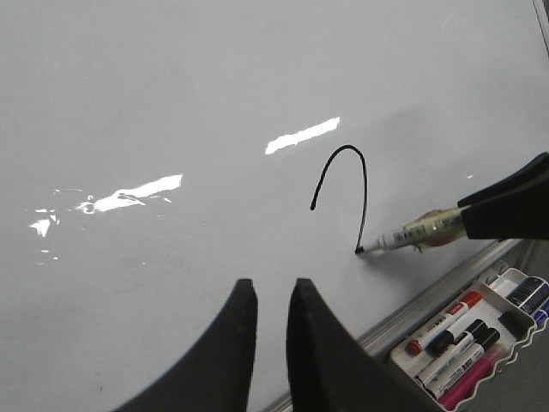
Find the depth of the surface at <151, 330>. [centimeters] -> Approximately 24.6 centimeters
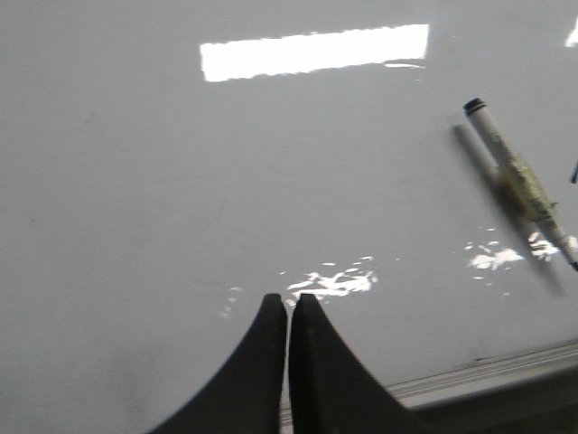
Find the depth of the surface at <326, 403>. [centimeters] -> Approximately 6.8 centimeters
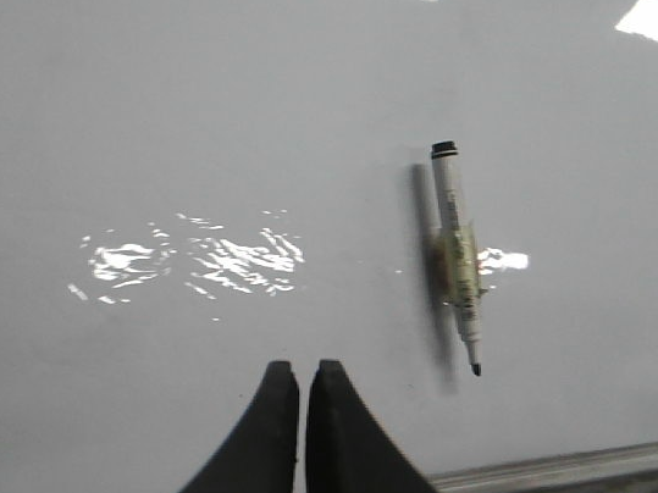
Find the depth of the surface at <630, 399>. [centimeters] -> Approximately 41.7 centimeters
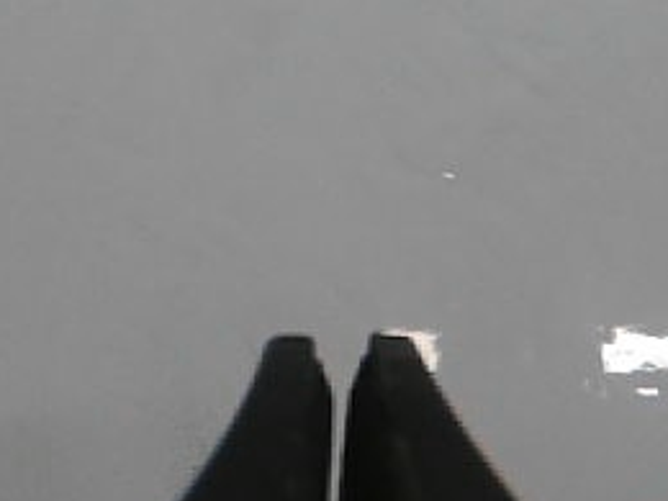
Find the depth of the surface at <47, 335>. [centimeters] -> Approximately 26.8 centimeters
